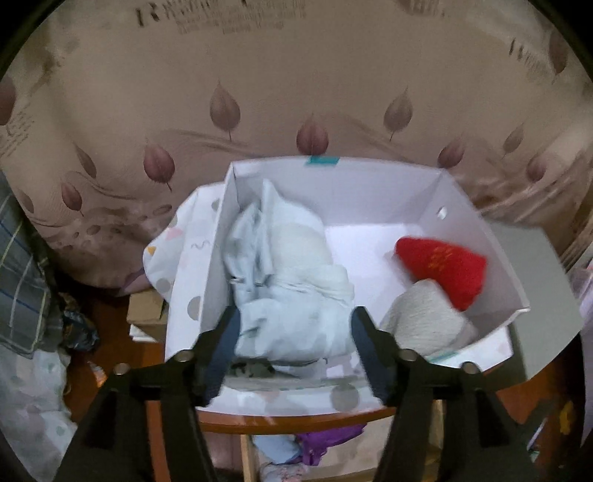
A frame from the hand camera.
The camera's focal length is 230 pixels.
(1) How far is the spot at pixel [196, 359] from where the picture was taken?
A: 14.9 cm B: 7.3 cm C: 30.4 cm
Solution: B
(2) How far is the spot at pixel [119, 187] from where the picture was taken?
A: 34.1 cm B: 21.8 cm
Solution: A
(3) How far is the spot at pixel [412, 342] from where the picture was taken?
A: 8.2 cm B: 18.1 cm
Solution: B
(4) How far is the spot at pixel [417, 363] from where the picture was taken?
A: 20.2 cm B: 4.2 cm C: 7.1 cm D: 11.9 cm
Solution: C
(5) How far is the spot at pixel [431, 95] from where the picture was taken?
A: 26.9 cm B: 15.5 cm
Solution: A
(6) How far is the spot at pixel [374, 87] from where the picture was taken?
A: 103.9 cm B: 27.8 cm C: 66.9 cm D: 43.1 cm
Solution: B
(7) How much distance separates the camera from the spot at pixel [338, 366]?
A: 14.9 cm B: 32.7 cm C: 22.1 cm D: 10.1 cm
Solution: C
